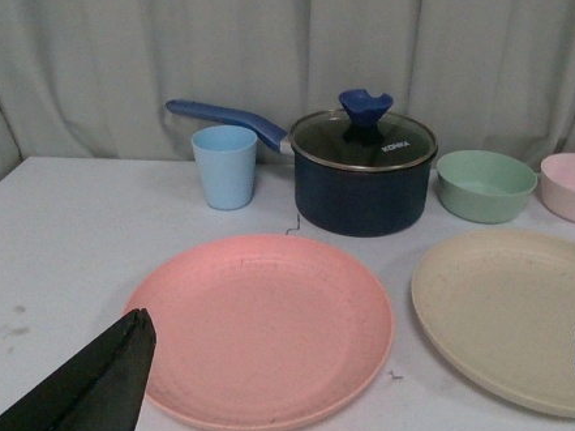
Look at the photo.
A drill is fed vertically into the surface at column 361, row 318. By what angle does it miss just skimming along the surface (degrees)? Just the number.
63
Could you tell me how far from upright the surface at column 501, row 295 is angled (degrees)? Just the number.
89
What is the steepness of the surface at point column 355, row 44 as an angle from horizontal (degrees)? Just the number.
84
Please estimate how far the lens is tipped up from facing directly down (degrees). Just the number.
58
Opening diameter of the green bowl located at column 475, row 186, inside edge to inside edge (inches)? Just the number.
4.4
